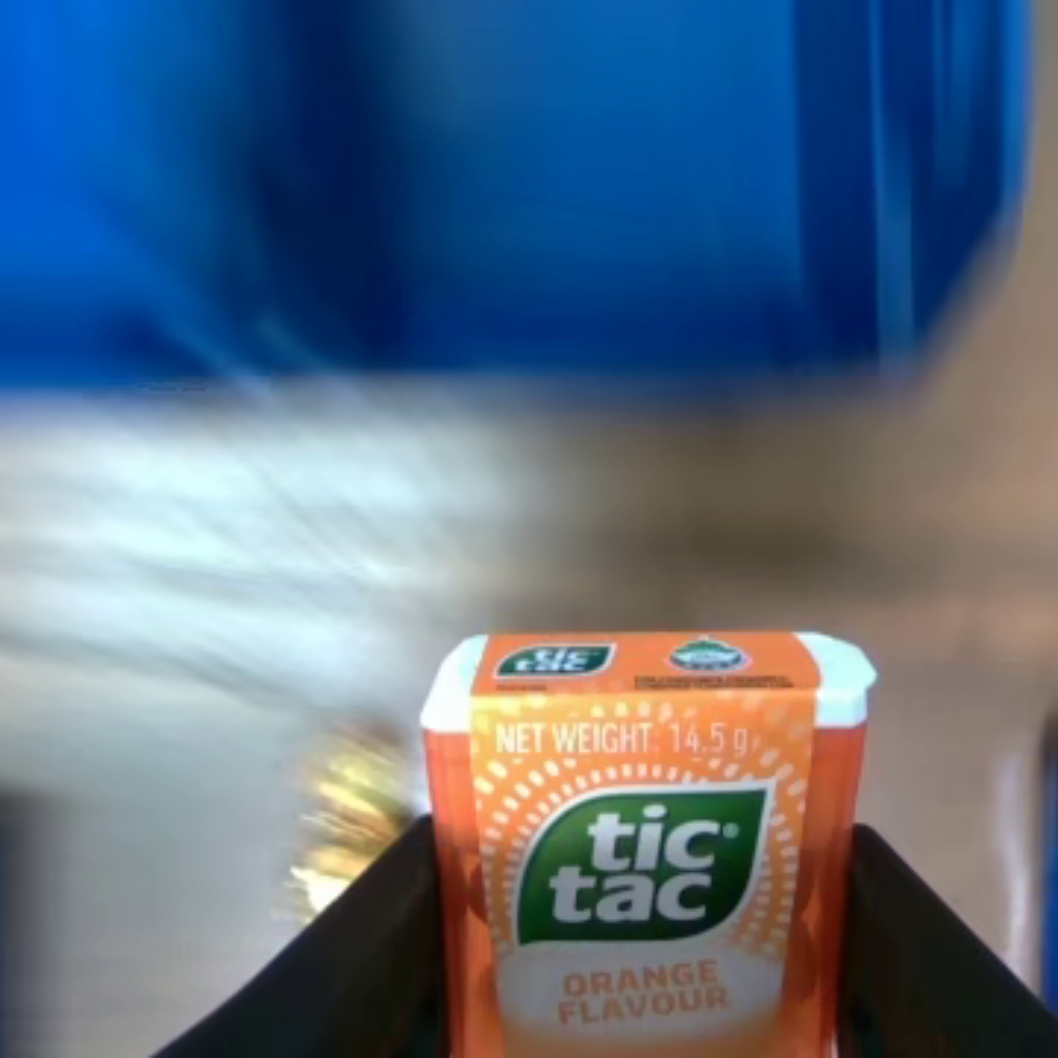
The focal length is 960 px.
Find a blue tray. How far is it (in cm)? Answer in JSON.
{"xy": [298, 177], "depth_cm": 18.8}
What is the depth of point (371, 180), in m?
0.19
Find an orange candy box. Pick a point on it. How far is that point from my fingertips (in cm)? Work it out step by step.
Where the fingertips would meet: at (628, 884), depth ≈ 9.6 cm
Orange candy box: at (648, 777), depth ≈ 7.6 cm
Ahead = object depth - fingertip depth = 7.6 - 9.6 = -2.0 cm
Right of the fingertips ≈ 0.1 cm
Down from the fingertips ≈ -1.6 cm
Total distance = √(ahead² + right² + down²) = √((-2.0)² + 0.1² + (-1.6)²) = 2.6 cm
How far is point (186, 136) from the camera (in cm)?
18.5
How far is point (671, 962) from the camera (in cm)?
8.0
